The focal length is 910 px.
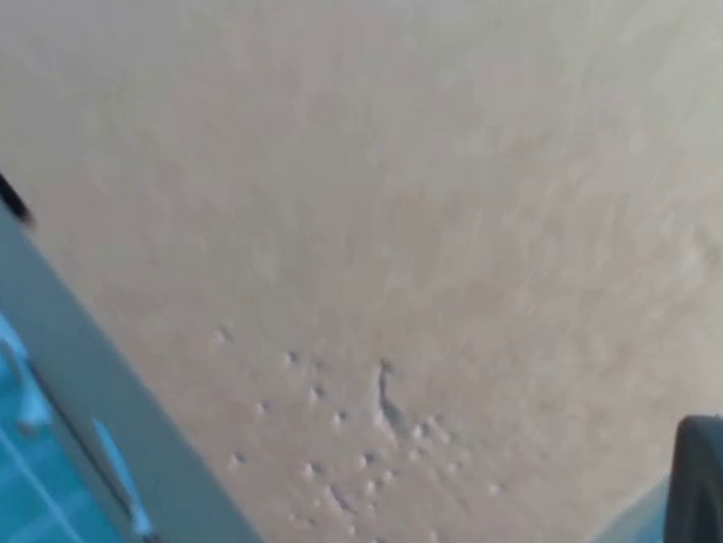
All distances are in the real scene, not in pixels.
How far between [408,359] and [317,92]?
89mm

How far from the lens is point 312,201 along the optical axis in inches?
9.07

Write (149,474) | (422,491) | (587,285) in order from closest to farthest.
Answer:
(422,491) → (587,285) → (149,474)

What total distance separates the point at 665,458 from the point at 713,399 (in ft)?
0.062

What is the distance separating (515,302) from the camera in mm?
214

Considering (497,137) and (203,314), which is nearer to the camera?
(203,314)

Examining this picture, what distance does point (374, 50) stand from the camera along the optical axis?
0.265 meters

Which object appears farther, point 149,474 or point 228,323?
point 149,474

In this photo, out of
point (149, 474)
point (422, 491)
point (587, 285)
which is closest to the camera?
point (422, 491)

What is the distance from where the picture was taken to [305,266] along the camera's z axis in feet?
0.717

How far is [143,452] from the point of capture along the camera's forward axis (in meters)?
0.249

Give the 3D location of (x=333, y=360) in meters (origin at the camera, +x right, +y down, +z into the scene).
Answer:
(-0.006, 0.020, 0.203)

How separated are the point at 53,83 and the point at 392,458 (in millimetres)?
144

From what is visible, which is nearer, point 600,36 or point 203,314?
point 203,314

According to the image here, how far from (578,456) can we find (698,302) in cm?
5.2

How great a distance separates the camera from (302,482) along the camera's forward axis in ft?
0.611

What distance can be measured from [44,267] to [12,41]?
0.260ft

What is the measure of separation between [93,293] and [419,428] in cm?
8.2

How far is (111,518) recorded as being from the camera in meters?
0.449

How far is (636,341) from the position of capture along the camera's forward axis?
20.8 centimetres

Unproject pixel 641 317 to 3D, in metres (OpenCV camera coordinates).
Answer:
(0.066, 0.011, 0.212)

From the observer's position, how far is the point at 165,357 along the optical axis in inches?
8.01

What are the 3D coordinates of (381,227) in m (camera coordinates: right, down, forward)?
(0.005, -0.011, 0.226)
